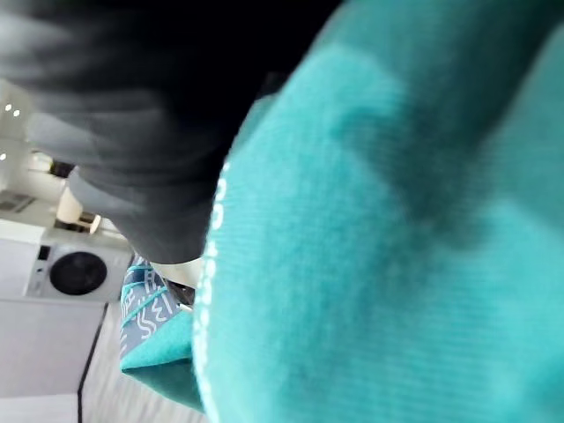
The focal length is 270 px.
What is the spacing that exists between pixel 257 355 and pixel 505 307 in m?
0.044

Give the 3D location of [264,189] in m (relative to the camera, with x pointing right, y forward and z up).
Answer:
(-0.002, 0.057, 0.007)

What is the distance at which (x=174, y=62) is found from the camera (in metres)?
0.063

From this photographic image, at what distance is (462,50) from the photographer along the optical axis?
0.170 feet

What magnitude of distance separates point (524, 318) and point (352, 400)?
0.032 m

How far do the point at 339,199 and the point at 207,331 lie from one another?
0.128ft

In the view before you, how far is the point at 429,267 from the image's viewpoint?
51mm

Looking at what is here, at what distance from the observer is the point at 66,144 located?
7.9cm

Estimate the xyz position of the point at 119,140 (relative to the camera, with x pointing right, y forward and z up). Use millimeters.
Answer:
(-42, 72, 22)

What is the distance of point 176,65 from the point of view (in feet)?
0.208

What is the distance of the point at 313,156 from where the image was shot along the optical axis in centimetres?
5.4

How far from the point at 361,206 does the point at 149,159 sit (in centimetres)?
6.0

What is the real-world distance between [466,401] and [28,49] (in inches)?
4.26

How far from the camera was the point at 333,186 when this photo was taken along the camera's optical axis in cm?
5.3

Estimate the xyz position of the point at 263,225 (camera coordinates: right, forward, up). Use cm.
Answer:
(-0.2, 5.6, -0.1)

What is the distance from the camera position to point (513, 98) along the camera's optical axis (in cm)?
5.3

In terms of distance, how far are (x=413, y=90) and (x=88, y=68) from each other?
6.9 cm

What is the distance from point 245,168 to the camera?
0.199ft
